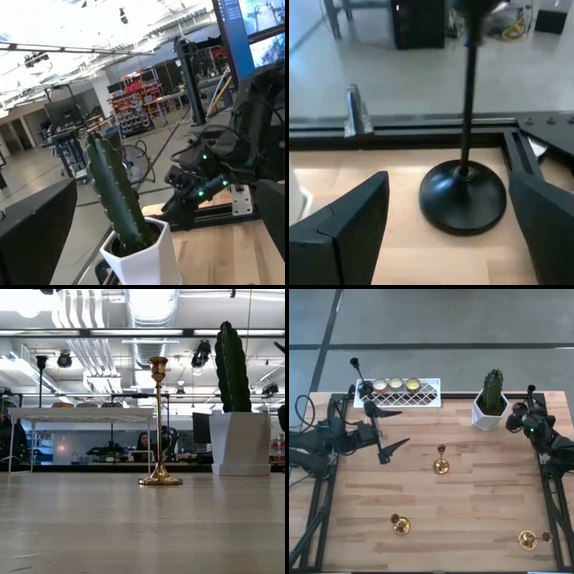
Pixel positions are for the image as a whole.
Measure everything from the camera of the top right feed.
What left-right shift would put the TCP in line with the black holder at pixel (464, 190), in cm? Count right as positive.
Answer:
+1.4
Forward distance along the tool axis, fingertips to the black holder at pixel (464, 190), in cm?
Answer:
6.9
